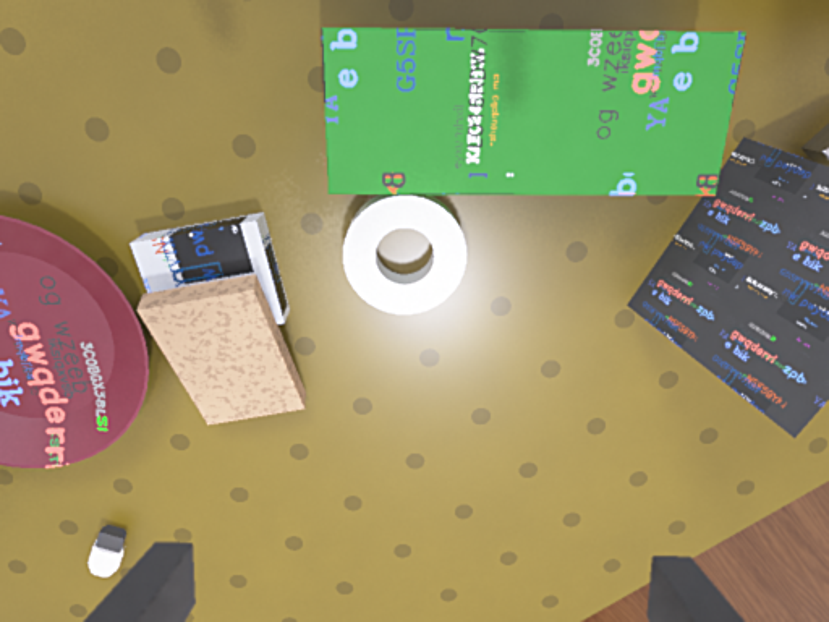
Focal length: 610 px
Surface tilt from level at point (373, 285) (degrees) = 0 deg
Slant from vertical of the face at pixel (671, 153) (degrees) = 90 deg
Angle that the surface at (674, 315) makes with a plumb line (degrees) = 21 deg
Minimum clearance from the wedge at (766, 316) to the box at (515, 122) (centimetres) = 2.6 centimetres
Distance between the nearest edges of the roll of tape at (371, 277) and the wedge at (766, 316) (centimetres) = 10.2 centimetres
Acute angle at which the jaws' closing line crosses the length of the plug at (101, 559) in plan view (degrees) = 67 deg
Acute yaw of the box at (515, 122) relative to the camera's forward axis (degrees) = 85 deg
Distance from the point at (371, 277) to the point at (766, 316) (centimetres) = 19.3 centimetres
